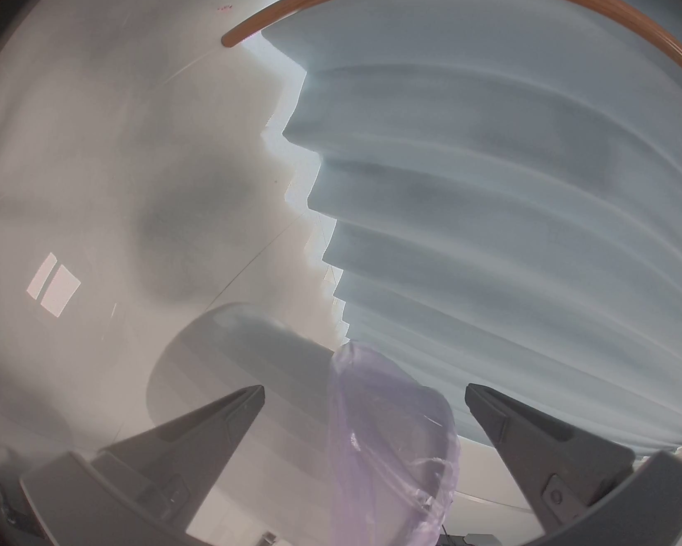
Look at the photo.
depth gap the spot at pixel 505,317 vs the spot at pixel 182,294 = 8 centimetres
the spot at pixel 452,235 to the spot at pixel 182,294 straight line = 50 centimetres
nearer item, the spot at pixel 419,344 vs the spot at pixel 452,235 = the spot at pixel 452,235
